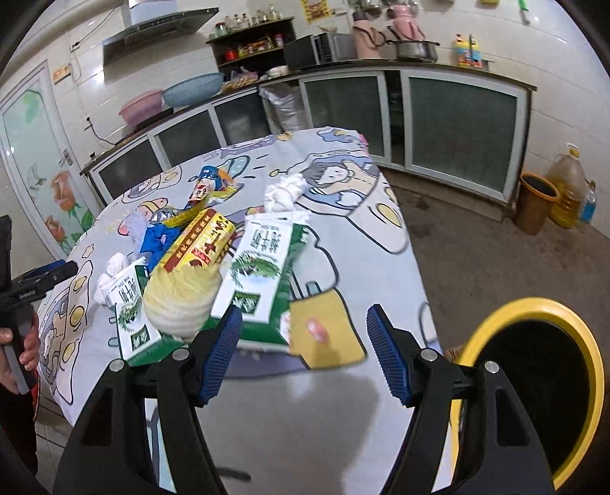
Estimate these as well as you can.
distance from camera to the white tissue wad seen at [284, 192]: 0.31 m
pixel of the larger green-white carton: [259, 274]
